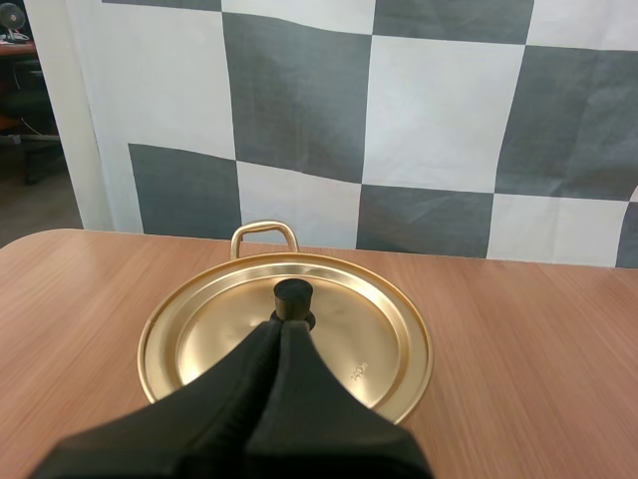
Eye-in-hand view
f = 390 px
(1) Quick one: depth of the spot at (406, 346)?
Solution: 232 mm
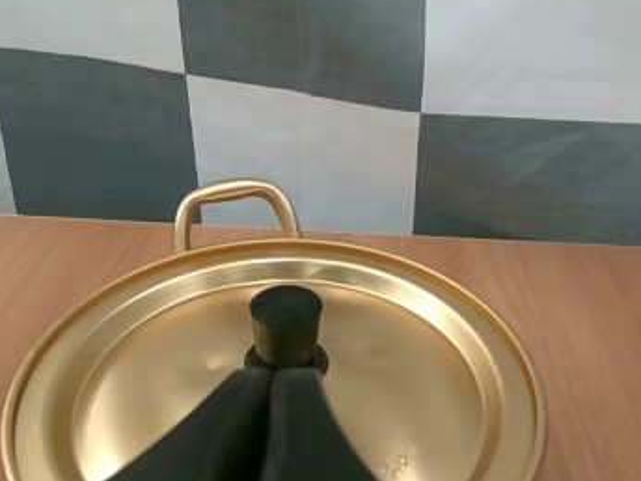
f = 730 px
(2) Quick one: depth of the lid near (388, 394)?
Solution: 246 mm
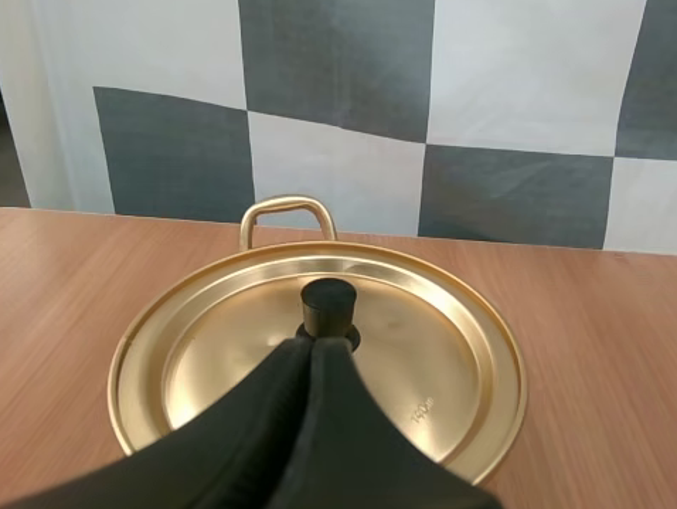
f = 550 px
(3) Quick one: depth of the spot at (81, 441)?
Solution: 285 mm
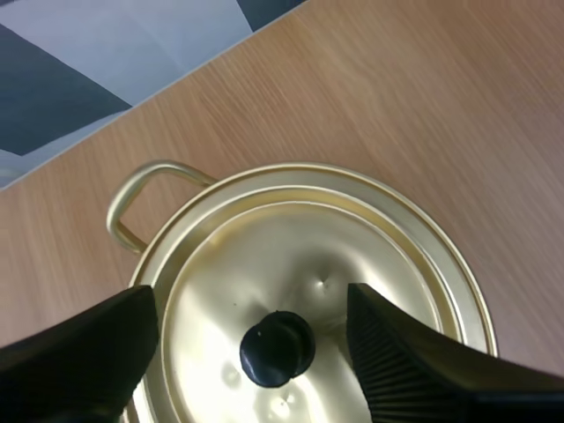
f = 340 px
(4) Quick one: depth of the loop handle near (130, 186)?
Solution: 277 mm
